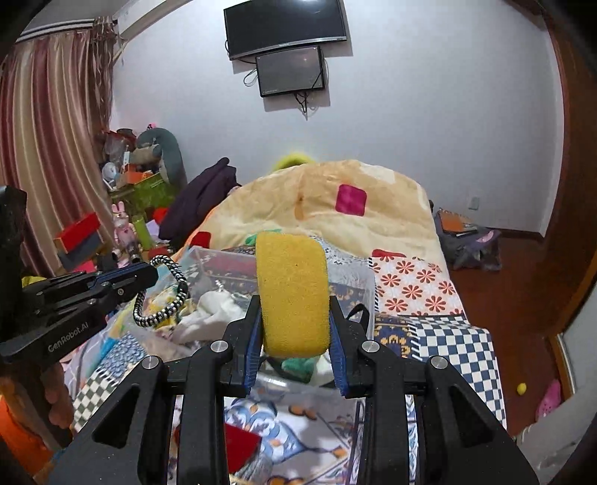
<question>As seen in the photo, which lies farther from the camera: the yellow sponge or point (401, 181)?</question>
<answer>Point (401, 181), it's more distant.</answer>
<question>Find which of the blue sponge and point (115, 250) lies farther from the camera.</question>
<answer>I'd need a view that shows the blue sponge, and this one doesn't.</answer>
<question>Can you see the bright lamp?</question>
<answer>Nope.</answer>
